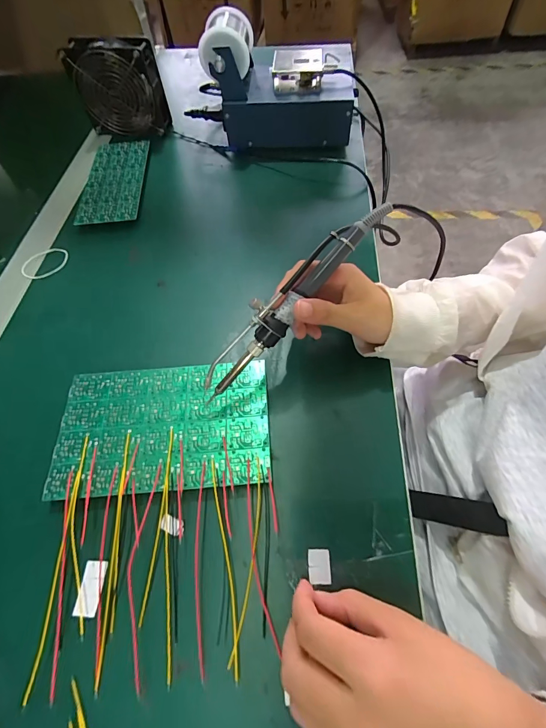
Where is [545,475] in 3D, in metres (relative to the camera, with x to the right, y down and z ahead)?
(0.196, 0.076, 0.266)

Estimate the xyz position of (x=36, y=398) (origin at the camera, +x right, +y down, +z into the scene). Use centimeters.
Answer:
(-21.9, 2.7, 33.8)

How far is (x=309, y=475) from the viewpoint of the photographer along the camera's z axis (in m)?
0.293

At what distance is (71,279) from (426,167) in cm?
160.8

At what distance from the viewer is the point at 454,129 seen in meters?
1.571

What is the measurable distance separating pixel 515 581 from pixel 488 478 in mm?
73

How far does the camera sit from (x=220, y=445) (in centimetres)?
29.8

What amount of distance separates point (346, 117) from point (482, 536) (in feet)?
1.615

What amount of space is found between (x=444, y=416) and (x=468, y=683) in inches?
7.95

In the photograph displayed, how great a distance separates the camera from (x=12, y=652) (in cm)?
28.3

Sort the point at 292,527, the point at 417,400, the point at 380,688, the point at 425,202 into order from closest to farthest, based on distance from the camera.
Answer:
the point at 380,688 < the point at 292,527 < the point at 417,400 < the point at 425,202

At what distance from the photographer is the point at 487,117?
1.575 m

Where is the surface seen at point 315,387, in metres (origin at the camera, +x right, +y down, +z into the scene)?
(0.040, 0.018, 0.333)

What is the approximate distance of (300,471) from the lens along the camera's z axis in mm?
295

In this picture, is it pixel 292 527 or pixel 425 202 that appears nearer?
pixel 292 527

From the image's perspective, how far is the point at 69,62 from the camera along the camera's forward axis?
0.424 metres

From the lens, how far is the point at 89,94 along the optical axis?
459 millimetres

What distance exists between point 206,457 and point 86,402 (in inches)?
4.75

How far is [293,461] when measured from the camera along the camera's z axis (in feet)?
0.982

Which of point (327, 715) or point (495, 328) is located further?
point (495, 328)

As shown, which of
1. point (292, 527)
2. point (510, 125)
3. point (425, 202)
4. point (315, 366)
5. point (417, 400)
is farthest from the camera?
point (510, 125)

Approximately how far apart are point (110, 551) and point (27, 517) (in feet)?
0.289

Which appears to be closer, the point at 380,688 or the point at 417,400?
the point at 380,688
